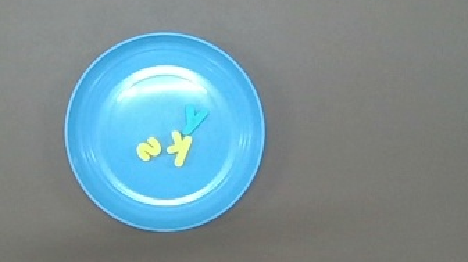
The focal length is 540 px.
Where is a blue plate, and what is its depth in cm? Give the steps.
Pixel: (164, 121)
Edges: (65, 132), (264, 132)
Size in pixels = 264 - 65 = 199 px
Actual size ~ 19.7 cm
Distance from the camera = focal length * actual size / size in pixels = 540 * 19.7 / 199 = 53.5 cm
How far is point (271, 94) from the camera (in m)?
0.558
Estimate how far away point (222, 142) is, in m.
0.552
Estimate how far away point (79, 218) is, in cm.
56.3
